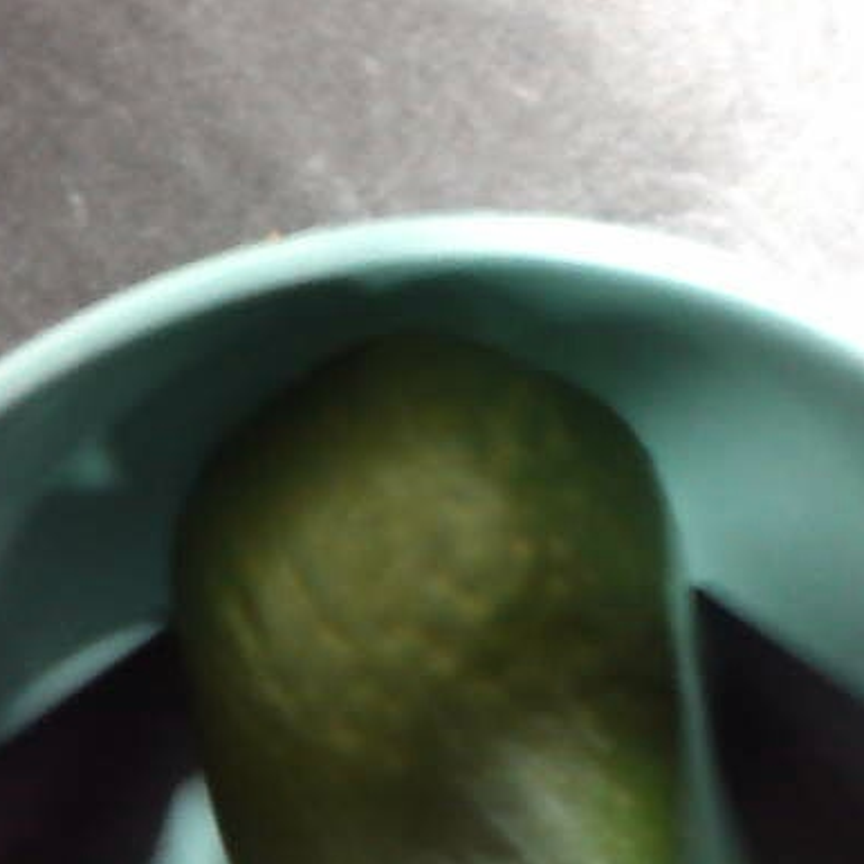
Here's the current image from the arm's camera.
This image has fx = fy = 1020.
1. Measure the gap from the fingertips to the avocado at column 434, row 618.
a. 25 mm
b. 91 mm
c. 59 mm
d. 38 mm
d. 38 mm
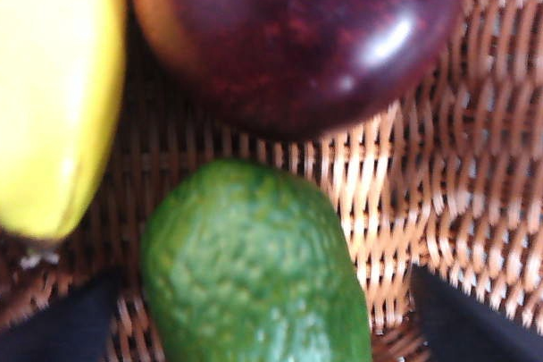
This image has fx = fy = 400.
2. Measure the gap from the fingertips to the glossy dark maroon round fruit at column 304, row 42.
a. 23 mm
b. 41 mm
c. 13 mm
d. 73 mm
d. 73 mm
